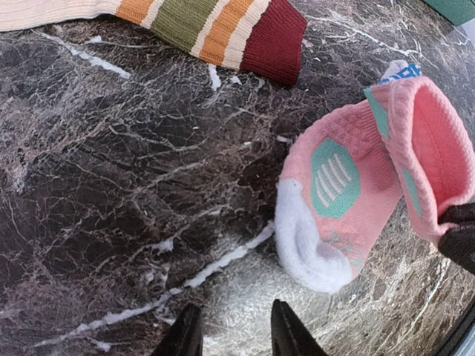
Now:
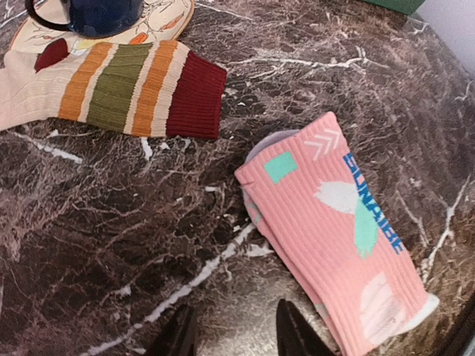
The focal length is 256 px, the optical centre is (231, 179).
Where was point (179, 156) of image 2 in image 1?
[251, 94]
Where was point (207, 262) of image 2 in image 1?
[269, 221]
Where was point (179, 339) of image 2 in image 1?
on the gripper
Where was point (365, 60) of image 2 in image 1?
[420, 55]
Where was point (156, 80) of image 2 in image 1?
[240, 6]
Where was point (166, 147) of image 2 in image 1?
[237, 81]
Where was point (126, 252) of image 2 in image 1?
[174, 196]
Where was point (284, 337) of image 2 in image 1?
on the gripper
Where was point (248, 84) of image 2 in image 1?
[323, 41]
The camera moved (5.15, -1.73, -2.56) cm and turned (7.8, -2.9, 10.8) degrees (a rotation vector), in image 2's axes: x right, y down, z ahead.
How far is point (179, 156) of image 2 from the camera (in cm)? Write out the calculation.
Same point in image 1: (251, 94)
Lens distortion: small
Corrected for the turn = (251, 94) rotated by (-7.8, 2.9, -10.8) degrees = (251, 127)
Disparity in x = 251 - 179 = 72 px
Pixels from centre = 251 - 231 = 20 px
Depth = (focal length * move right - pixels from centre * move ahead) / disparity = (256 * 5.15 - 20 * (-2.56)) / 72 = (1318.4 - (-51.2)) / 72 = 1369.6 / 72 = 19.0 cm
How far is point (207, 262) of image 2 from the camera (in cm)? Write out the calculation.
Same point in image 1: (269, 221)
Lens distortion: small
Corrected for the turn = (269, 221) rotated by (-7.8, 2.9, -10.8) degrees = (295, 249)
Disparity in x = 295 - 207 = 88 px
Pixels from centre = 295 - 231 = 64 px
Depth = (focal length * move right - pixels from centre * move ahead) / disparity = (256 * 5.15 - 64 * (-2.56)) / 88 = (1318.4 - (-163.84)) / 88 = 1482.24 / 88 = 16.8 cm
